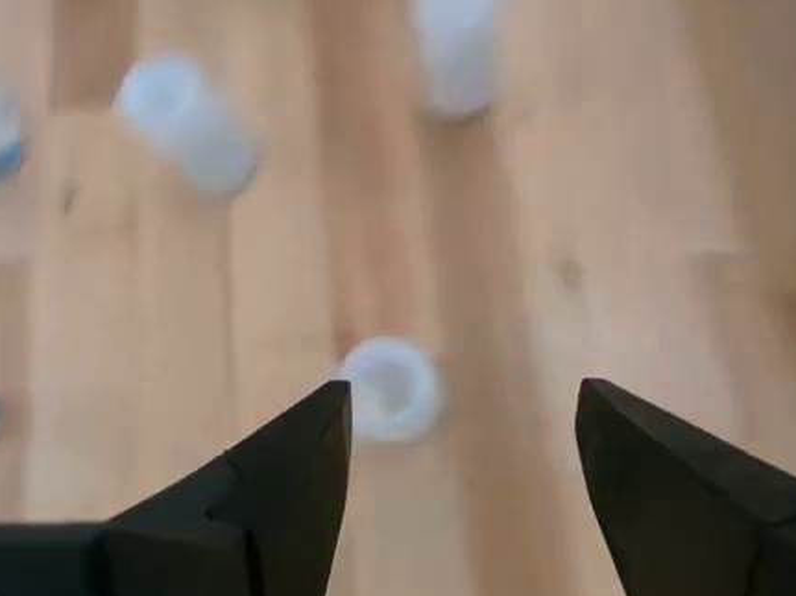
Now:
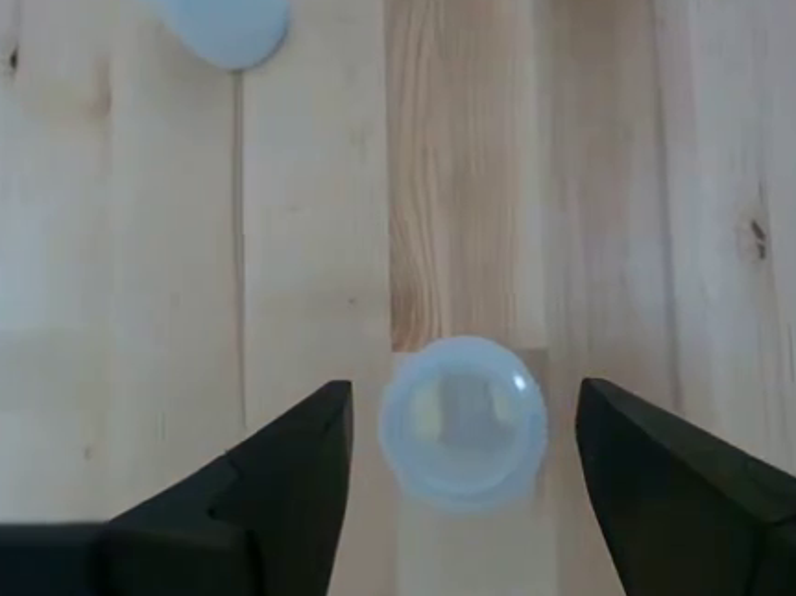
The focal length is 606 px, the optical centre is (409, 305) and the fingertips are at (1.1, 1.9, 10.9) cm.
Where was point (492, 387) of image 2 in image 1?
[407, 376]
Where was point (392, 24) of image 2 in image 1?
[325, 158]
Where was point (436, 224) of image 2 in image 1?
[360, 283]
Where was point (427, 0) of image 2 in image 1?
[345, 144]
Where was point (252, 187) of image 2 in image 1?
[237, 271]
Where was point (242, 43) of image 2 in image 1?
[229, 176]
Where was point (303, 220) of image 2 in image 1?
[272, 290]
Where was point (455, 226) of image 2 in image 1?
[372, 283]
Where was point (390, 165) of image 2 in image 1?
[328, 247]
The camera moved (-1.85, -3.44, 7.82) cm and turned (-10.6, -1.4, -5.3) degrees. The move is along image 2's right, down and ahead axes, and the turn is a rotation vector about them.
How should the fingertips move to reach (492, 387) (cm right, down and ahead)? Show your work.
Match in image 1: (407, 376)
Lens distortion: small
Without the rotation = (407, 376) rotated by (10.6, 1.4, 5.3) degrees = (420, 264)
Disparity in y = 264 - 387 = -123 px
Pixels from centre = 264 - 305 = -41 px
Depth = (focal length * move down - pixels from centre * move ahead) / disparity = (606 * (-3.44) - (-41) * 7.82) / (-123) = (-2084.64 - (-320.62)) / (-123) = -1764.02 / (-123) = 14.3 cm
Right of the camera = (x - centre x) * depth / focal length = (492 - 409) * 14.3 / 606 = 2.0 cm
Down from the camera = (y - centre y) * depth / focal length = (387 - 305) * 14.3 / 606 = 1.9 cm
From the fingertips = (right, down, depth) - fingertips = (2.0, 1.9, 14.3) - (1.1, 1.9, 10.9) = (0.9, 0.0, 3.4) cm
Is that point where the fingertips would close? no
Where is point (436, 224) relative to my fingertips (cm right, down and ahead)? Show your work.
Match in image 1: (360, 283)
Lens distortion: small
Without the rotation = (360, 283) rotated by (10.6, 1.4, 5.3) degrees = (381, 165)
Disparity in y = 165 - 224 = -59 px
Pixels from centre = 165 - 305 = -140 px
Depth = (focal length * move down - pixels from centre * move ahead) / disparity = (606 * (-3.44) - (-140) * 7.82) / (-59) = (-2084.64 - (-1094.8)) / (-59) = -989.84 / (-59) = 16.8 cm
Right of the camera = (x - centre x) * depth / focal length = (436 - 409) * 16.8 / 606 = 0.7 cm
Down from the camera = (y - centre y) * depth / focal length = (224 - 305) * 16.8 / 606 = -2.2 cm
From the fingertips = (right, down, depth) - fingertips = (0.7, -2.2, 16.8) - (1.1, 1.9, 10.9) = (-0.4, -4.1, 5.9) cm
Is that point where the fingertips would close? no
